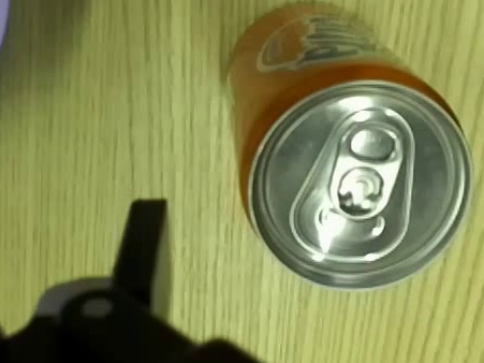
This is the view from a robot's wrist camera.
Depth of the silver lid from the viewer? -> 180 mm
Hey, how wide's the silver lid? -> 52 mm
